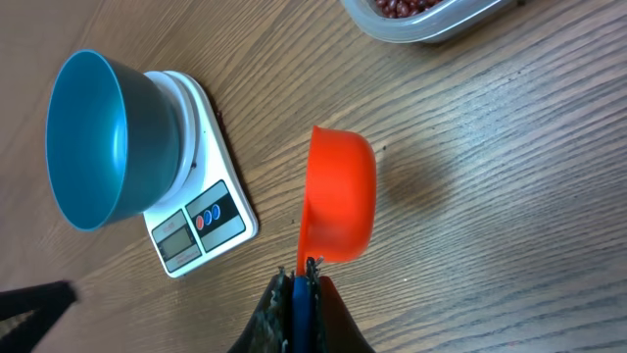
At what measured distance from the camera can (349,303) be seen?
0.262m

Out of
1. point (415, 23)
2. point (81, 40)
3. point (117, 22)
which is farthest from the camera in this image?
point (81, 40)

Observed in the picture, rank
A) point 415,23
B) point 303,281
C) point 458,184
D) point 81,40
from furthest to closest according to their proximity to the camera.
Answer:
1. point 81,40
2. point 458,184
3. point 415,23
4. point 303,281

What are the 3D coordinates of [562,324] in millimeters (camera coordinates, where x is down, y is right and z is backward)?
(88, 149, -187)

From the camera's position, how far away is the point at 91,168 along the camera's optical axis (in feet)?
1.174

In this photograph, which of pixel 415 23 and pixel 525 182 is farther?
pixel 525 182

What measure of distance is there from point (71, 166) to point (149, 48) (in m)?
0.175

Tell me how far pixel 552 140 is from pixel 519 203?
0.042 metres

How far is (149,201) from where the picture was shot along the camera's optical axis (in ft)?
0.979

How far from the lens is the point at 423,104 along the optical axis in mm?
228

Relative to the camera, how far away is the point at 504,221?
7.96 inches

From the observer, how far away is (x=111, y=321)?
0.474m

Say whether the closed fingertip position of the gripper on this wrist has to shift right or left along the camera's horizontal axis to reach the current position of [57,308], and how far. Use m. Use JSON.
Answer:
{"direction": "left", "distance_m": 0.176}

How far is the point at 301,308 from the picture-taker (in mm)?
73

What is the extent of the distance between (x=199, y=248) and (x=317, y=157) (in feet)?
0.827

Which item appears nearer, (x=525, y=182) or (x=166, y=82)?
(x=525, y=182)

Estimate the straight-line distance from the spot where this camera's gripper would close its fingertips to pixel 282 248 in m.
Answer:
0.207

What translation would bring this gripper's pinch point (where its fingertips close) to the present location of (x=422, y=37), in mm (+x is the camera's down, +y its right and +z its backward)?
(-106, 58, -70)

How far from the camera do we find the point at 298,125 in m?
0.287

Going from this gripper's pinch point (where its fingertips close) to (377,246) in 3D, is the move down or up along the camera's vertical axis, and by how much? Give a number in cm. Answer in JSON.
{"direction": "down", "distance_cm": 2.1}

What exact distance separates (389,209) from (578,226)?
0.113 metres

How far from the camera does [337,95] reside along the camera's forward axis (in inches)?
10.43

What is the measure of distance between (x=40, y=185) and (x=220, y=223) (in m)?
0.531

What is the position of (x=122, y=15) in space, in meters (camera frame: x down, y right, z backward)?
(-0.225, -0.265, -0.445)

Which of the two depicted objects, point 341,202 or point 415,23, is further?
point 415,23

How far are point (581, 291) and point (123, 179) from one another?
0.320 m

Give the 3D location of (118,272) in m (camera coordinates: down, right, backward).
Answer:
(0.141, -0.281, -0.460)
